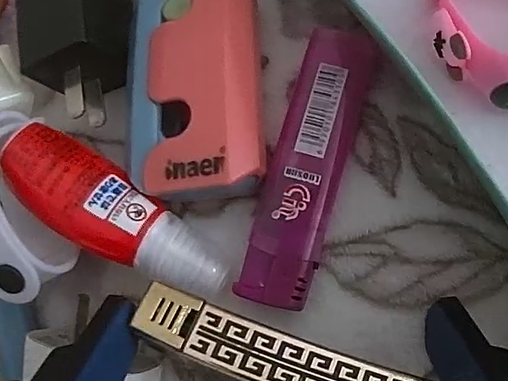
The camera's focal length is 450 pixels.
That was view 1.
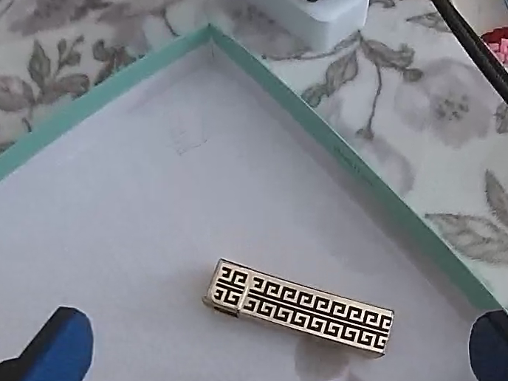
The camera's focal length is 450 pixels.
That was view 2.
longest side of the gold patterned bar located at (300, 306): 8.1 cm
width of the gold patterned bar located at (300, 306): 2.0 cm
